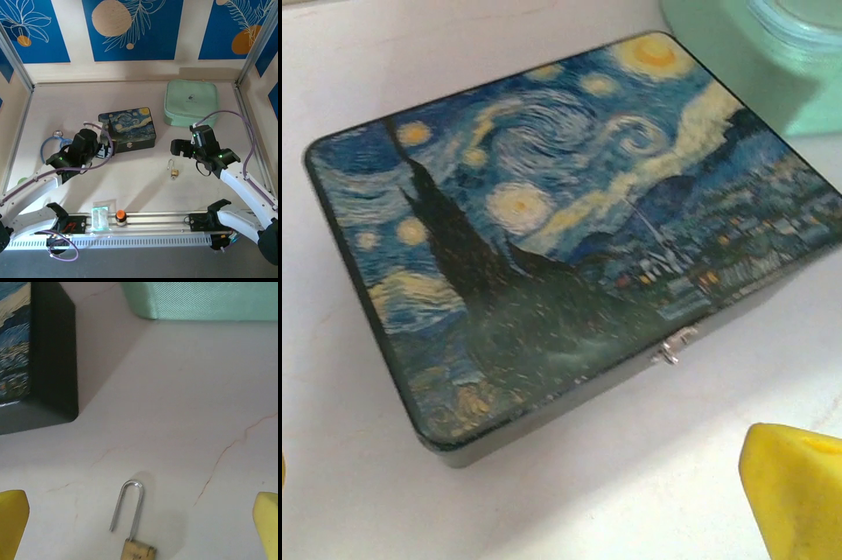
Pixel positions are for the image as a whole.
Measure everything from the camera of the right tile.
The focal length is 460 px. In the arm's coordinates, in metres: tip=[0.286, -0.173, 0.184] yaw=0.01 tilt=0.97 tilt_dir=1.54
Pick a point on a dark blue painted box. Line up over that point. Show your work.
Dark blue painted box: at (577, 222)
Going straight down, the gripper lands at: (491, 506)
Offset right in the image ≈ 0.039 m
Offset up in the image ≈ 0.120 m
Image right, in the arm's axes = (cos(yaw), sin(yaw)) = (cos(0.01), sin(0.01)) = (1.000, 0.010)
Image up, in the arm's axes = (-sin(yaw), cos(yaw)) = (-0.010, 1.000)
Move = offset right · image right + offset up · image up = 0.039 · (1.000, 0.010) + 0.120 · (-0.010, 1.000) = (0.038, 0.120) m
Goal = tip + move = (0.286, -0.173) + (0.038, 0.120) = (0.324, -0.053) m
Distance to move = √(0.038² + 0.120²) = 0.126 m
Lined up before moving (within 0.02 m)? 0.126 ≥ 0.02, so no
